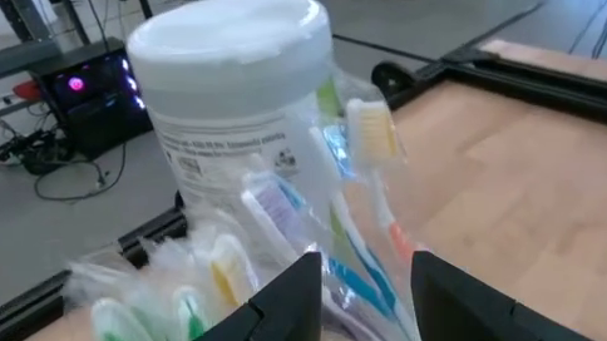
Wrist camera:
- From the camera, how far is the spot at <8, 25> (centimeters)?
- 240.0cm
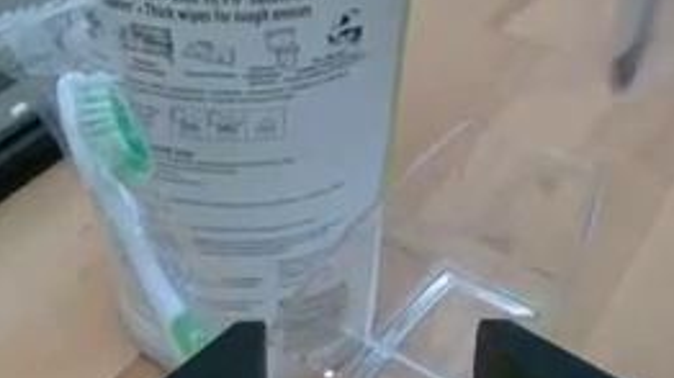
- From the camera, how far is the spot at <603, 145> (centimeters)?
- 43.0cm
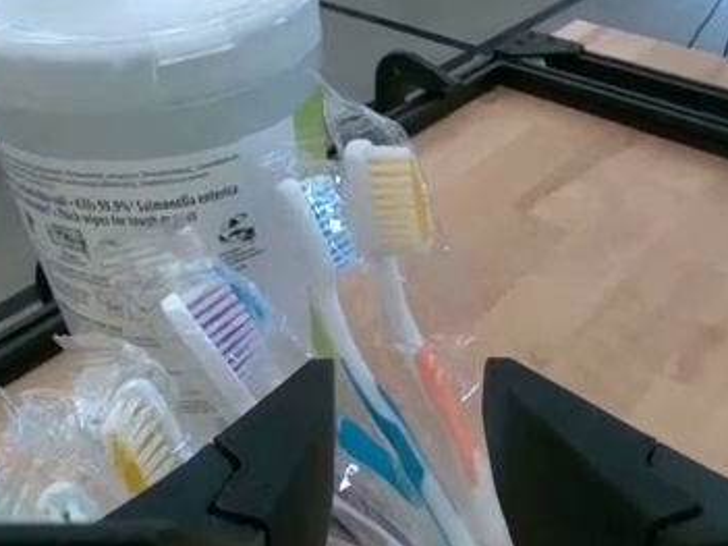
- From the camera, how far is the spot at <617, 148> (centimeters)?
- 52.2cm
